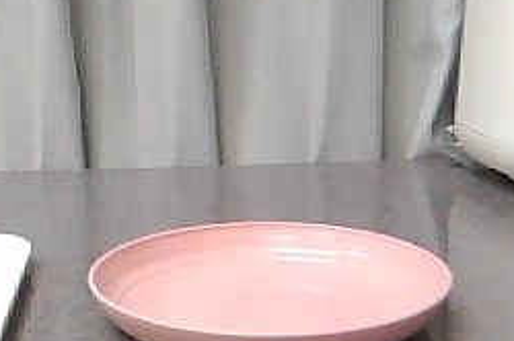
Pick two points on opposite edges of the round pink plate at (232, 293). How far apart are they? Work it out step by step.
Actual size ≈ 18.6 cm
Endpoints: (93, 293), (447, 293)
Size in the image = 447 - 93 = 354 px
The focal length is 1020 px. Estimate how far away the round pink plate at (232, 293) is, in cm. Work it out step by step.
Depth = focal length × actual size / size in the image = 1020 × 18.6 / 354 = 53.6 cm
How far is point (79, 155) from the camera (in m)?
0.964
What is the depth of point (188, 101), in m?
0.942
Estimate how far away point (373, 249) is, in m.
0.606
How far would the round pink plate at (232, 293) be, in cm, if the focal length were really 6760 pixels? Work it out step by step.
Depth = focal length × actual size / size in the image = 6760 × 18.6 / 354 = 355.2 cm
